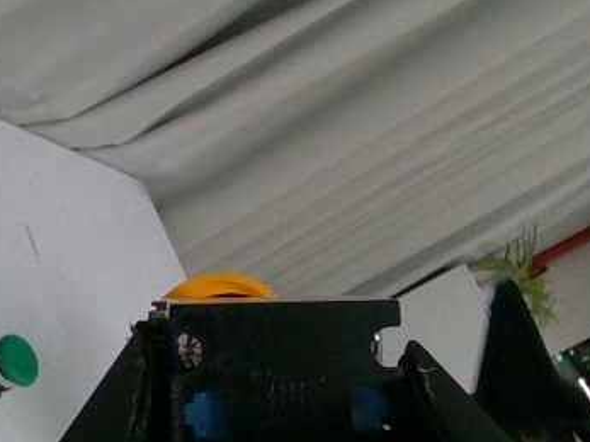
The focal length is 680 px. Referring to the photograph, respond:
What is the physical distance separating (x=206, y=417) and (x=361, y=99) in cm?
95.6

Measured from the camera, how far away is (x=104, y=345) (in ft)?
2.320

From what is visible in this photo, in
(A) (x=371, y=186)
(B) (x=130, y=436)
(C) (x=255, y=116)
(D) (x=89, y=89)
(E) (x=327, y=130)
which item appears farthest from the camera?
(A) (x=371, y=186)

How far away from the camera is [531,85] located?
119.2 centimetres

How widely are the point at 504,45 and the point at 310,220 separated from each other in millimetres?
453

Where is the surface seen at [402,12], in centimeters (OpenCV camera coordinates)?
(12.7, -25.0, 82.7)

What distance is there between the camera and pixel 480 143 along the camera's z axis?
129.8 centimetres

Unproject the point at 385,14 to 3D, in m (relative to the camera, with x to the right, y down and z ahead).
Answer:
(0.106, -0.248, 0.823)

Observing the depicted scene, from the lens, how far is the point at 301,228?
4.207 feet

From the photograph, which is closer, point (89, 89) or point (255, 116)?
point (89, 89)

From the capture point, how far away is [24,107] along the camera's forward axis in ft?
2.349

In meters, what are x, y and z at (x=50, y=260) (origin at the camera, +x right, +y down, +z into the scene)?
(-0.257, 0.042, 0.688)

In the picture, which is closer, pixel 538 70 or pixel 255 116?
pixel 255 116

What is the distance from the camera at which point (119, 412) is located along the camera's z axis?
0.078 m

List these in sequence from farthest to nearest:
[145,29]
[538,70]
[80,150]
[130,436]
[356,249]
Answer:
[356,249] > [538,70] > [80,150] > [145,29] > [130,436]

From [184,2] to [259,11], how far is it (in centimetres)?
11.4

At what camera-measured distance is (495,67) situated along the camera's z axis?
1.090 meters

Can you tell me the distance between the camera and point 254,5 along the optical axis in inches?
28.83

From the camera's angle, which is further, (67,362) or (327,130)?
(327,130)

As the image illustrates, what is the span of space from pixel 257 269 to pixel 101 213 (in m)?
0.525

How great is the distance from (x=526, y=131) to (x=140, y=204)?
2.506ft

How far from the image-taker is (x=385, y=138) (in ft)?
3.626

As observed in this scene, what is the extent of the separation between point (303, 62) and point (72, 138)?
303mm
